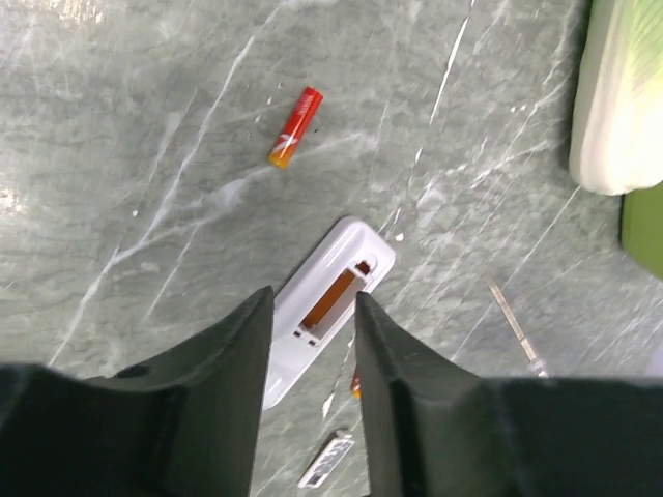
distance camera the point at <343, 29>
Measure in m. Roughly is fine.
0.21m
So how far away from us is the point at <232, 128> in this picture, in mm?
198mm
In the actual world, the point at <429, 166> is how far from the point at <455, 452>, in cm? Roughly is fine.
24cm
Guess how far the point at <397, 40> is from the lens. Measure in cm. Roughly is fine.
22cm
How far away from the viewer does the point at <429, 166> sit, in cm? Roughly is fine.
27cm
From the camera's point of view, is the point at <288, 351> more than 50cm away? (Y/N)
N
